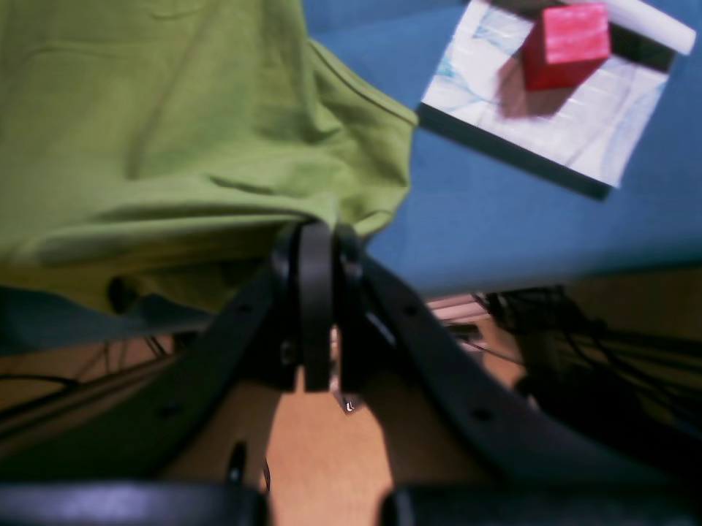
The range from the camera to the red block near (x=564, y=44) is 21 centimeters.
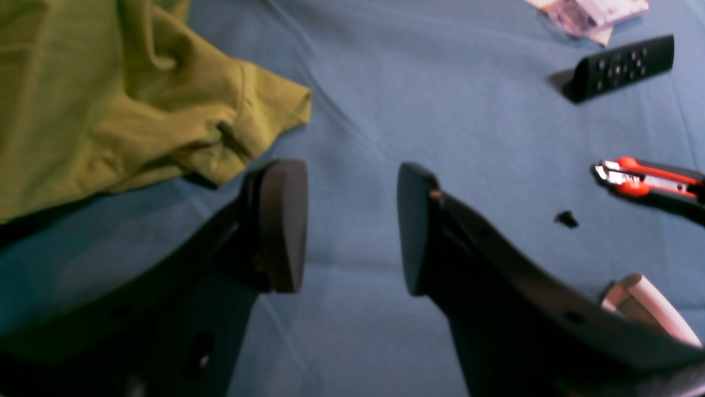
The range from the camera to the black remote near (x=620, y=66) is 29 centimeters.
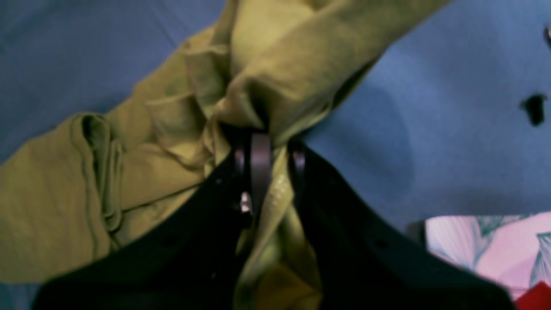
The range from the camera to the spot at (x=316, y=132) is 16 centimeters.
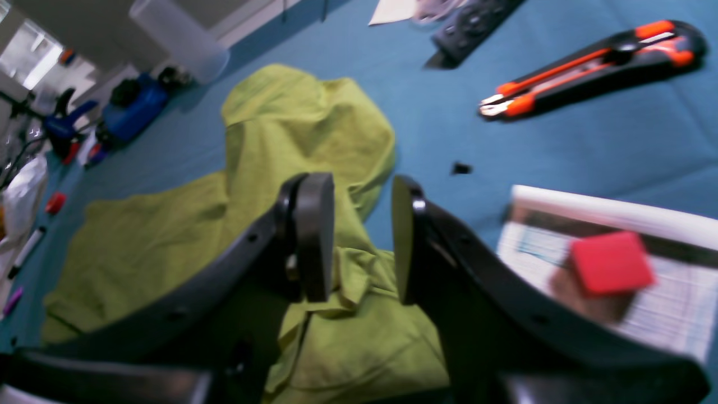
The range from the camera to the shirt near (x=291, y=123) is 32 centimeters.
